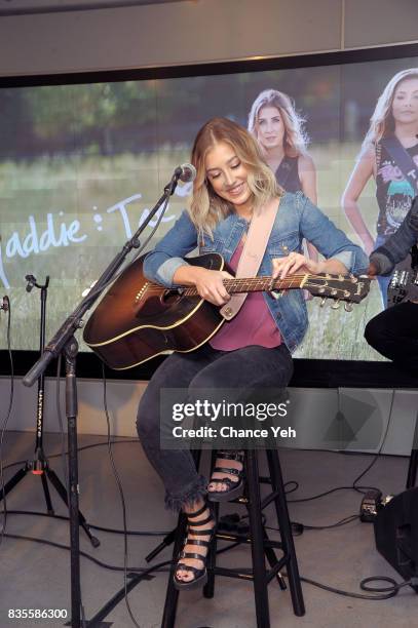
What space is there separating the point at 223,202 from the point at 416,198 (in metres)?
0.95

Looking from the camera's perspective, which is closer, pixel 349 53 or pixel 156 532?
pixel 156 532

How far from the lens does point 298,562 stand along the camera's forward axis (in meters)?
2.93

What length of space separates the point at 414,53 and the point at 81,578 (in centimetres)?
327

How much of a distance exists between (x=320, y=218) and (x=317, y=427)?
7.62ft

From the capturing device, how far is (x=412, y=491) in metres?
2.40

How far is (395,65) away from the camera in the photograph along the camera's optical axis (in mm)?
4188

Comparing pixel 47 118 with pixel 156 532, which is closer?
pixel 156 532

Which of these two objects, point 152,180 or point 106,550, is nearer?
point 106,550

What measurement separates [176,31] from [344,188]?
1.43 m

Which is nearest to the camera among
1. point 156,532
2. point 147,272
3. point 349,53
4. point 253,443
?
point 253,443

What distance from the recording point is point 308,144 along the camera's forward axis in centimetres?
442

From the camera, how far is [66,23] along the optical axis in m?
4.67

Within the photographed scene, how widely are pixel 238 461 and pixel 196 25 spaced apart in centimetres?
309

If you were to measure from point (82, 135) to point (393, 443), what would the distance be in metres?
2.79

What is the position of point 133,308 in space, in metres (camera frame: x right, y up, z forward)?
(-0.28, 0.02, 2.70)

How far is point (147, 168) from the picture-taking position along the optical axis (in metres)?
4.72

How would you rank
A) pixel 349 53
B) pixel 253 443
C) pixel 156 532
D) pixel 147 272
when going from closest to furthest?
pixel 253 443, pixel 147 272, pixel 156 532, pixel 349 53

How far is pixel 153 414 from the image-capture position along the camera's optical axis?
7.56 feet

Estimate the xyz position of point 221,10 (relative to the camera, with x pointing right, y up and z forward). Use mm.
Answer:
(75, 1844, 4438)

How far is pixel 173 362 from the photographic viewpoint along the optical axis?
249cm

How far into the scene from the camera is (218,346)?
8.14 feet

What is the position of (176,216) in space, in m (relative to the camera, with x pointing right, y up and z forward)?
(-0.21, 0.63, 4.70)
